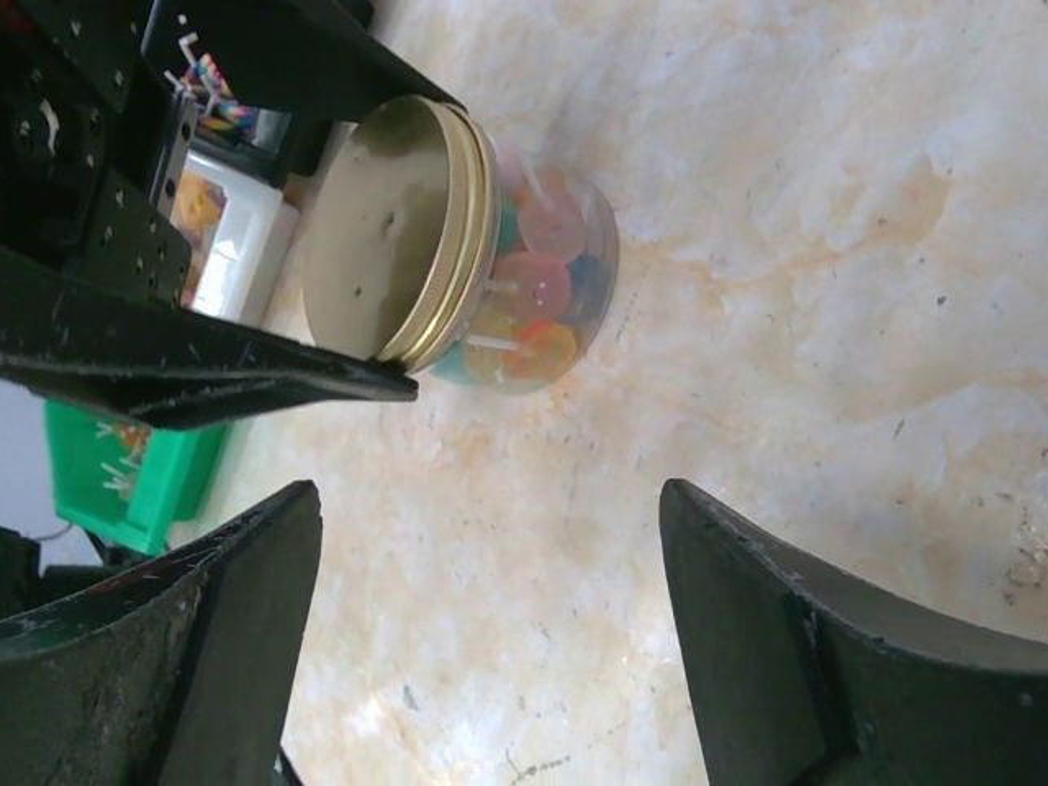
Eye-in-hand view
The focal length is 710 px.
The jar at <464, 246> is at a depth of 181 mm.
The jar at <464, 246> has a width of 65 mm.
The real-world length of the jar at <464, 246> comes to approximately 101 mm.
